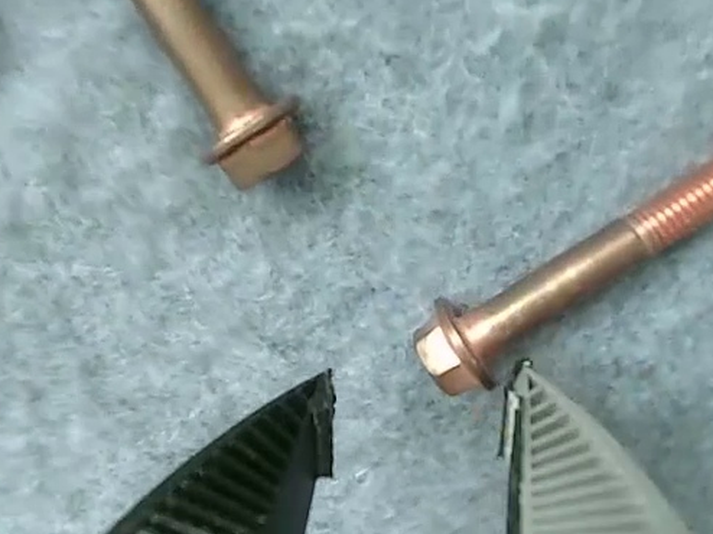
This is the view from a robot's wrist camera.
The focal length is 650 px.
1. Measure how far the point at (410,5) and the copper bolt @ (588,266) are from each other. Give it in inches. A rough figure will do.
Just about 2 inches.
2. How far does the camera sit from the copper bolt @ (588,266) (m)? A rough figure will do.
0.12 metres or so.
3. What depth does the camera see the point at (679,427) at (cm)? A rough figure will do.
Roughly 14 centimetres.
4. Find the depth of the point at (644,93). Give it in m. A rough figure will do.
The point at (644,93) sits about 0.12 metres away.
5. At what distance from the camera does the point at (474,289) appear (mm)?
Maybe 131 millimetres.
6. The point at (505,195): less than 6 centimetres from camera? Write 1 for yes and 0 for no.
0
